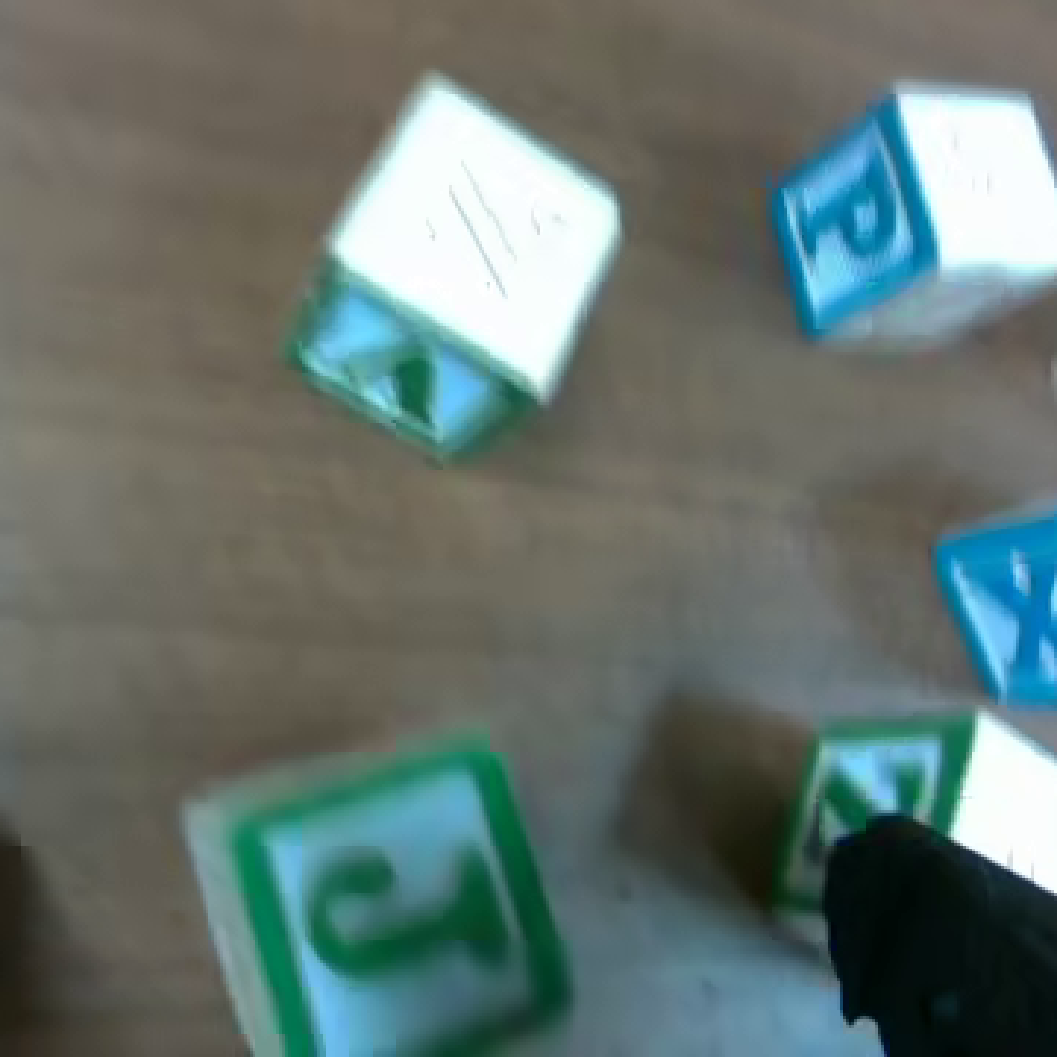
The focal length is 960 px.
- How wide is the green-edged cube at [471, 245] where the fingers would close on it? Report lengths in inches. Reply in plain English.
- Maybe 1.2 inches.
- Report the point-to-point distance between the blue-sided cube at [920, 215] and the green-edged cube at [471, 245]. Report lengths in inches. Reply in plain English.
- Estimated: 3.1 inches.
